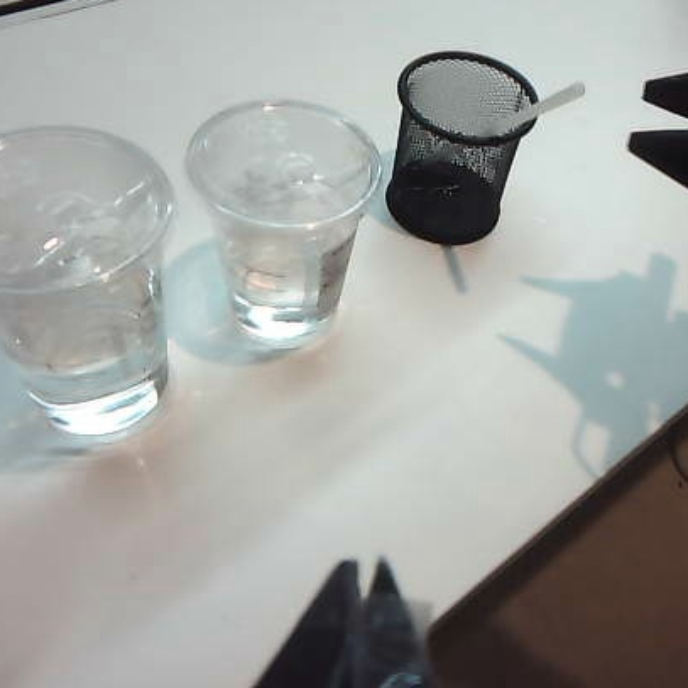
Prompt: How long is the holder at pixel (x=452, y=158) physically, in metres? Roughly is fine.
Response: 0.13

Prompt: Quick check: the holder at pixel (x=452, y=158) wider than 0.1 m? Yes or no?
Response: No

